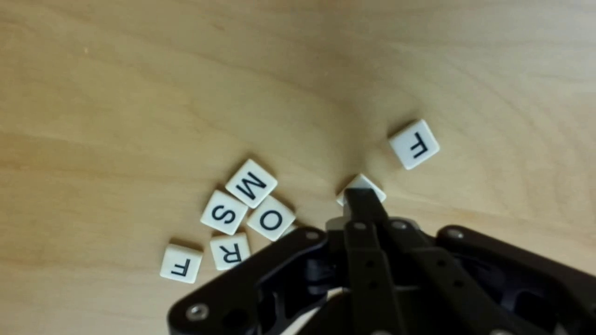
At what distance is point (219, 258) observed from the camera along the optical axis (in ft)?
0.57

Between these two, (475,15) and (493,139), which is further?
(493,139)

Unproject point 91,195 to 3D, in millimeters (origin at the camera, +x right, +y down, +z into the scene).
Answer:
(-100, 12, 164)

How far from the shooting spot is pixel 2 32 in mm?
138

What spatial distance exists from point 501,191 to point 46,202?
22.5cm

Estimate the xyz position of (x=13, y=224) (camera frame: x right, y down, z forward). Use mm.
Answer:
(-140, 26, 166)

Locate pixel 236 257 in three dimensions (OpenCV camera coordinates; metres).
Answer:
(-0.033, 0.045, 0.176)

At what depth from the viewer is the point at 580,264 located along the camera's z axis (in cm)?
19.5

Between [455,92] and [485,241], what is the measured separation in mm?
73

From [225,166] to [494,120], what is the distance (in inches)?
5.12

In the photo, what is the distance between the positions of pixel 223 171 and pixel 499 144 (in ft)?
0.44

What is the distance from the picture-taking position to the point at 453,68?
15.3cm

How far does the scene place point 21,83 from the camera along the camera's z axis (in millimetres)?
145

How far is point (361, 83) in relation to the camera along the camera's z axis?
0.502ft

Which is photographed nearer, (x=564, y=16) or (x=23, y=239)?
(x=564, y=16)

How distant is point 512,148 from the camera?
0.552 ft

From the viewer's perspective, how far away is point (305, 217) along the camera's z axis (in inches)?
6.89

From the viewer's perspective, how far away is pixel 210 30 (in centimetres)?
14.2

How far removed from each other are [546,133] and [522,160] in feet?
0.05

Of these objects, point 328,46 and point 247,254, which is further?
point 247,254
